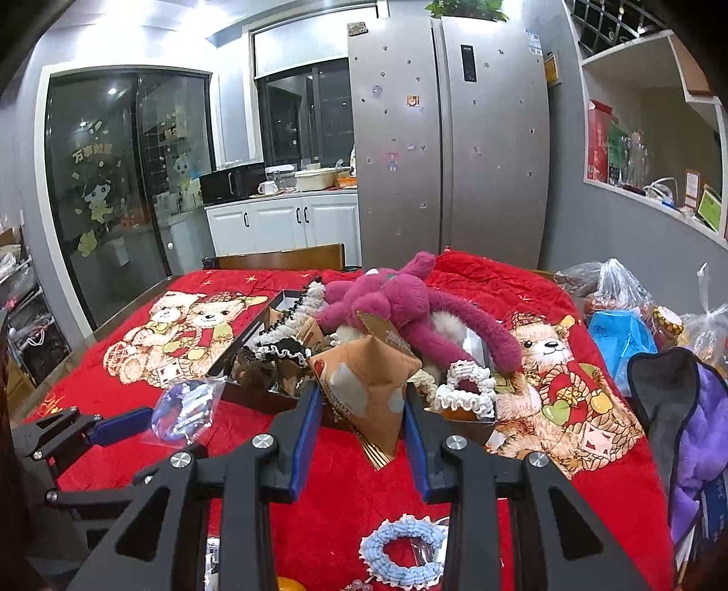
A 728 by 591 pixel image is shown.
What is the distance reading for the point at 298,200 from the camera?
1.705 metres

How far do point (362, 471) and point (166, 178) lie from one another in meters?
2.259

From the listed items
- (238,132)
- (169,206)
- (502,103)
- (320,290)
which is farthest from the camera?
(238,132)

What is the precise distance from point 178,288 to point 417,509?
0.668m

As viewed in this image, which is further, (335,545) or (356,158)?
(356,158)

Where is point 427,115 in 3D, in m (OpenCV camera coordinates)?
(0.291, -0.839, 0.940)

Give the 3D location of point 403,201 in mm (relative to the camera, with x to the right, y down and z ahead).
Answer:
(204, -507, 1181)

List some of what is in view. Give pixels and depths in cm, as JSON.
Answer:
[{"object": "tan pouch", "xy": [369, 395], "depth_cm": 9.6}]

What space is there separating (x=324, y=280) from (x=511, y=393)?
15.38 inches

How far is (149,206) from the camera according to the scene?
143.7cm

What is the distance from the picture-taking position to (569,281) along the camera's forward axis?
1.716 ft

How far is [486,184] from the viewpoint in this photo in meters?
1.030

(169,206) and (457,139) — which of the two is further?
(169,206)

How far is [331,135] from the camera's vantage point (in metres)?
1.847

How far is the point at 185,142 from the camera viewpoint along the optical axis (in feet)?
5.617

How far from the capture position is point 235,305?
0.496 metres

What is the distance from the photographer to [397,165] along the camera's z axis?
43.15 inches

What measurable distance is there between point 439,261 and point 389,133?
815 mm
